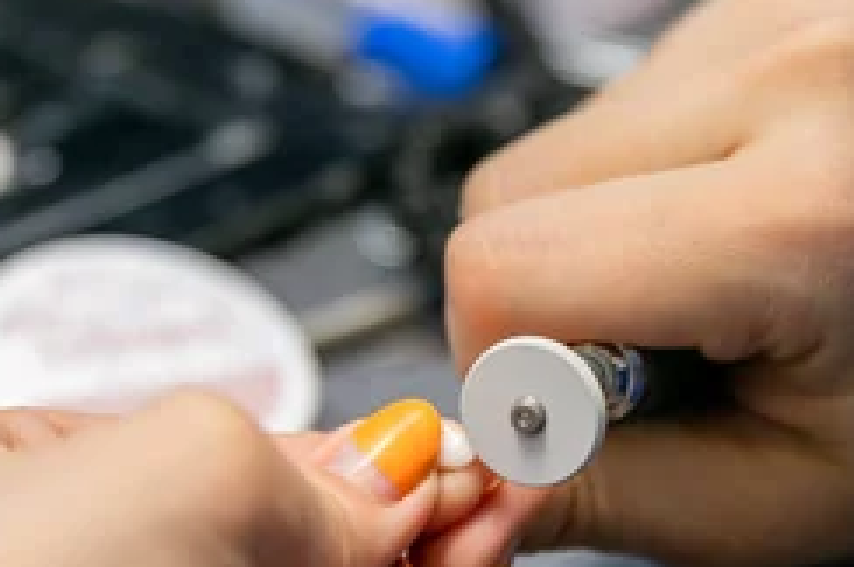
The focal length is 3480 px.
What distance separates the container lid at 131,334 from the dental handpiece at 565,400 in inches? 5.5 in
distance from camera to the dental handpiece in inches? 19.1 in
